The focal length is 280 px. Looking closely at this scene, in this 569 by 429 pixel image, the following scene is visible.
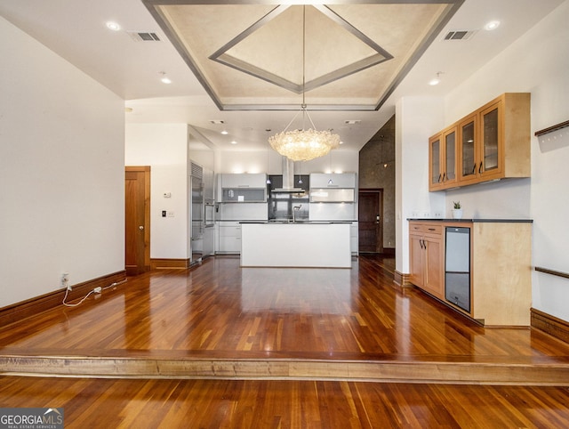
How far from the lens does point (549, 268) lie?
2.56m

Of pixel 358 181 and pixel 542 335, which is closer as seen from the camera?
pixel 542 335

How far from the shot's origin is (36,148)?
9.99ft

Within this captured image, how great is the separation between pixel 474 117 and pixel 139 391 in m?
4.22

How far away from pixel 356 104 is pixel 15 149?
15.3ft

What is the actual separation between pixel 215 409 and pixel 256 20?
3.54 m

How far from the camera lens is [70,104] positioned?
3.50m

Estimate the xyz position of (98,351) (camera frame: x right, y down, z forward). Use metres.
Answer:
(-1.45, 1.06, 2.17)

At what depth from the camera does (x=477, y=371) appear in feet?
6.52

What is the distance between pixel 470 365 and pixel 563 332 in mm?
1162

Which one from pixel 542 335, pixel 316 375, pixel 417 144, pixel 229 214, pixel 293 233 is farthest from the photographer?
pixel 229 214

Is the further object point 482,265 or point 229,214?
point 229,214

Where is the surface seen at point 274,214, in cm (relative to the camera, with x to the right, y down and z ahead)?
(-32, -1, 862)

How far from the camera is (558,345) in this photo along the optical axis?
90.5 inches

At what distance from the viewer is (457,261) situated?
10.1 feet

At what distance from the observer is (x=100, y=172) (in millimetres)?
4055

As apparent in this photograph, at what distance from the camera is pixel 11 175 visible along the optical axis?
2.79 m

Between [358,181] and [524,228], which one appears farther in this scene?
[358,181]

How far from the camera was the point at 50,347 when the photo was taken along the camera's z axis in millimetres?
2242

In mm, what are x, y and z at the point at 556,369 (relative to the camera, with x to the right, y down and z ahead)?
(1921, 1094, 1967)

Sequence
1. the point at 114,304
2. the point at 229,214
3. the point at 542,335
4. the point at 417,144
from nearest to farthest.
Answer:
the point at 542,335 < the point at 114,304 < the point at 417,144 < the point at 229,214

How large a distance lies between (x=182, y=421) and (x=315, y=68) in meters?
4.24

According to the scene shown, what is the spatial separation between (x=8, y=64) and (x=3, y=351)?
8.75ft
